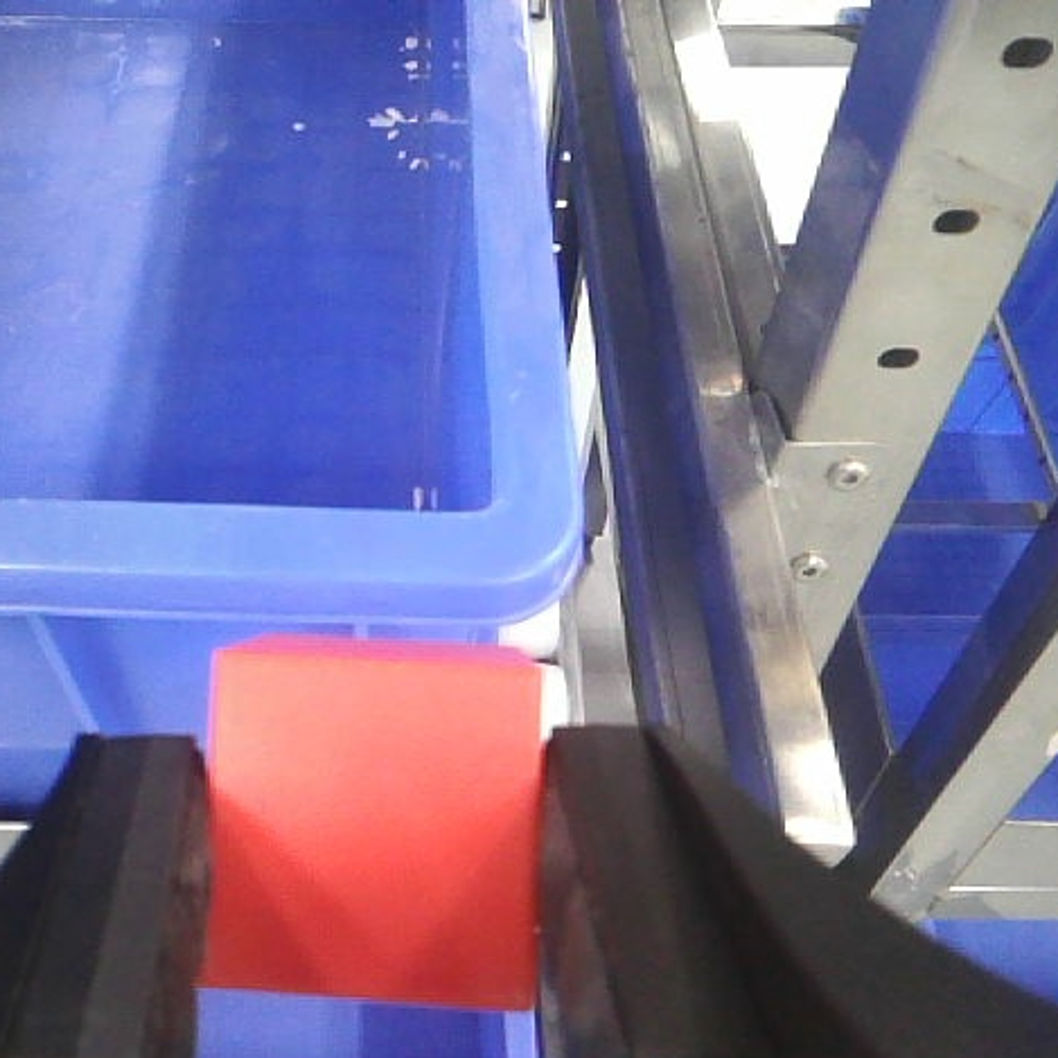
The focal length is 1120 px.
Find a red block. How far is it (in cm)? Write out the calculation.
Location: (373, 765)
Endpoints: (213, 817), (537, 827)
Span in the image = √((537 - 213)² + (827 - 817)²) = 324 px
Physical span ≈ 3.1 cm
Distance = focal length × physical span / span in the image = 1120 × 3.1 / 324 = 10.7 cm
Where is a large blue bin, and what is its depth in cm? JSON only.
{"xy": [102, 339], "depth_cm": 47.2}
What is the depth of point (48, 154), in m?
0.544
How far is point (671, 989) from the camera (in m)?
0.075
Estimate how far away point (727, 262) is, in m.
0.480
